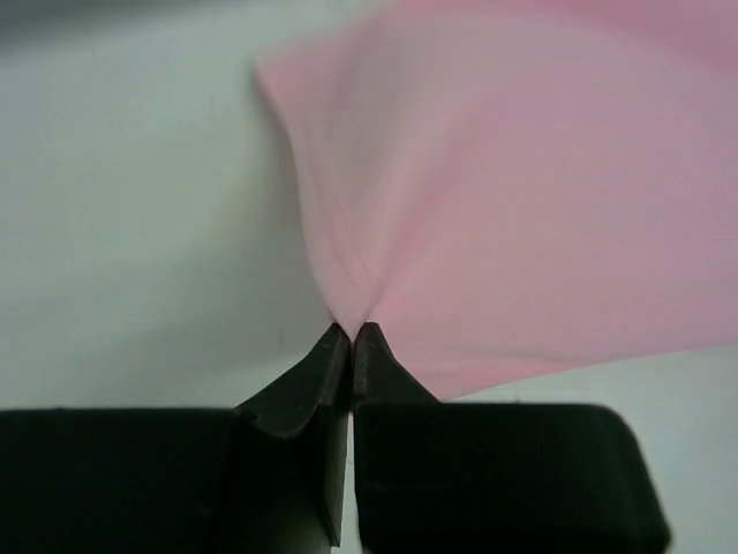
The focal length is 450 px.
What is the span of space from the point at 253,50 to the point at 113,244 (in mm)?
161

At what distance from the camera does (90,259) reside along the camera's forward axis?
0.976ft

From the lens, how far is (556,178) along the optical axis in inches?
12.70

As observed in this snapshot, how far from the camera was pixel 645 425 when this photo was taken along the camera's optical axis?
33.6cm

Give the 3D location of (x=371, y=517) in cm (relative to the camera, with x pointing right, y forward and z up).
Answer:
(0.0, 3.0, -1.5)

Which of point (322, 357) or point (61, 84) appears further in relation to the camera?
point (61, 84)

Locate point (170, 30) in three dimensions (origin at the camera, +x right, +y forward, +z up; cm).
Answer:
(-13.5, 29.8, 16.9)

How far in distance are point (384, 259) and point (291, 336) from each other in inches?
3.30

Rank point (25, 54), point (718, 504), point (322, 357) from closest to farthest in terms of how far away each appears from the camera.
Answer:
point (322, 357)
point (25, 54)
point (718, 504)

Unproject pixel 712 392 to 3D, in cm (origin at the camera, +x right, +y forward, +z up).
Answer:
(26.0, 34.0, -8.4)

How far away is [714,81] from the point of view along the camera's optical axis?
325 millimetres

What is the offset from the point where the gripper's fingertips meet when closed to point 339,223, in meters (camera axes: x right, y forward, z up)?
(-0.016, 0.158, 0.057)

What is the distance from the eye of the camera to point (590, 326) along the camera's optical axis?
1.068ft

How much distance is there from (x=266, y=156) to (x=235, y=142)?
2.3 centimetres

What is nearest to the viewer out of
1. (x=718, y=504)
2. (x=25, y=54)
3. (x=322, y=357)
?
(x=322, y=357)

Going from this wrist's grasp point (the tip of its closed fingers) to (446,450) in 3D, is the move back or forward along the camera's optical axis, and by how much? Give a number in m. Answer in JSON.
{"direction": "back", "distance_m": 0.117}

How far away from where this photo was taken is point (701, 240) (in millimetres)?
326

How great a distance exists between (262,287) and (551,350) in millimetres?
211

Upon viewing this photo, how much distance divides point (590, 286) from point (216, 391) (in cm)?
27.5

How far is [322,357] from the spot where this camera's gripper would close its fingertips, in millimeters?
40

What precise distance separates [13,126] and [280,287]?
0.202 m

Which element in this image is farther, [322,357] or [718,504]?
[718,504]

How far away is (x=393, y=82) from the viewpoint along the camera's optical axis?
0.313 meters

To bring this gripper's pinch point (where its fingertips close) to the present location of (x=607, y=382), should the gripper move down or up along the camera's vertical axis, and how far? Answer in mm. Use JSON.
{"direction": "down", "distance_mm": 57}

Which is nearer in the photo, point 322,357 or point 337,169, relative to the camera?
point 322,357

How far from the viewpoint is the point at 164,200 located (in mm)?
301

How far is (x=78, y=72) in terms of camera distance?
0.293 meters
